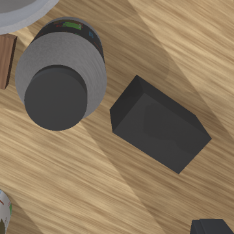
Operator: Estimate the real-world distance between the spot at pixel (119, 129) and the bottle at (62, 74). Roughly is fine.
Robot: Best guess: 9 cm.
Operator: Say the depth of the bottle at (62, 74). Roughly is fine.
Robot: Roughly 16 cm from the viewpoint.
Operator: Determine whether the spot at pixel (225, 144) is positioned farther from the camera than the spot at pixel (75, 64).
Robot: yes
